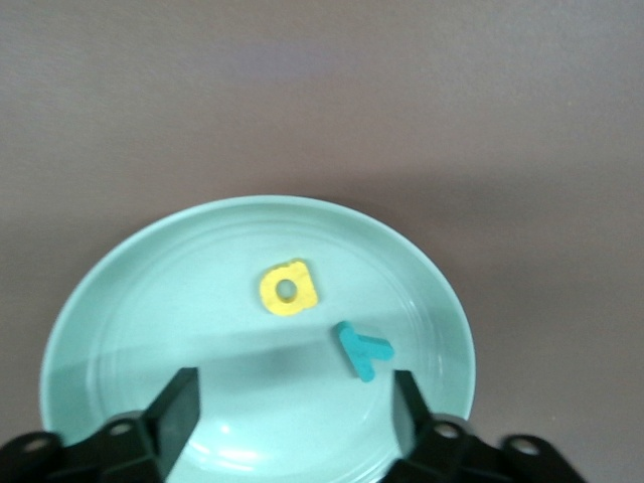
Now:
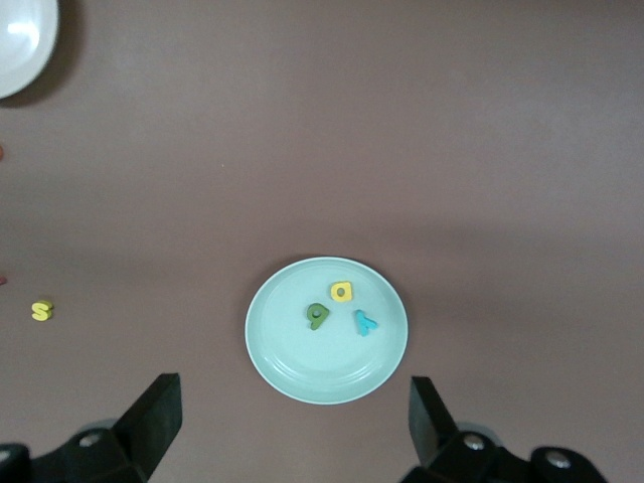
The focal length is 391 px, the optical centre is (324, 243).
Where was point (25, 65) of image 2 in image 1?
out of view
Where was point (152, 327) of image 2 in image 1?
out of view
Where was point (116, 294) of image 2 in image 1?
out of view
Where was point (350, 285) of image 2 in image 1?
[307, 268]
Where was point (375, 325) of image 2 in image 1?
[389, 349]
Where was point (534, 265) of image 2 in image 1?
out of view
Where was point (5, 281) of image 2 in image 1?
out of view
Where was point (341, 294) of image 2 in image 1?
[289, 295]
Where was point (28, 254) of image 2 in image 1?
out of view
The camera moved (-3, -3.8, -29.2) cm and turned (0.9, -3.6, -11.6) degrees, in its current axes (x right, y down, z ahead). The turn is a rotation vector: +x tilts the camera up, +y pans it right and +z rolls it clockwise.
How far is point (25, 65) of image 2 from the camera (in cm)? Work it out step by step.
Same point in image 1: out of view, so can't triangulate
Depth ≈ 40.9 cm
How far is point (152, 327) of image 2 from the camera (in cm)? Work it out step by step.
Same point in image 1: out of view, so can't triangulate
Depth ≈ 50.0 cm
